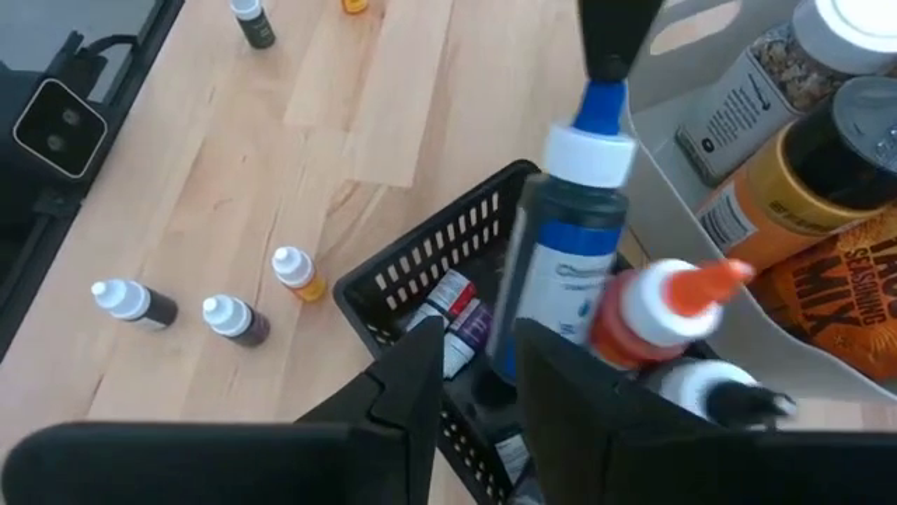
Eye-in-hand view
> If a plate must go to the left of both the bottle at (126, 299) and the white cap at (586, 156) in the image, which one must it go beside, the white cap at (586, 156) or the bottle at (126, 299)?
the bottle
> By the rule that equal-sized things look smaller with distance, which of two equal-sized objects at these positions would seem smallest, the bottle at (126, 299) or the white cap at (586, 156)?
the bottle
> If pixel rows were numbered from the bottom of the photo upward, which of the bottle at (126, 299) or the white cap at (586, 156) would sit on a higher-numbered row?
the white cap
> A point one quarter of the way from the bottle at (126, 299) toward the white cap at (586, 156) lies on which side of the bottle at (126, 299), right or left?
right
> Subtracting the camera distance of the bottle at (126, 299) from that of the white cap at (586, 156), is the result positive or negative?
negative
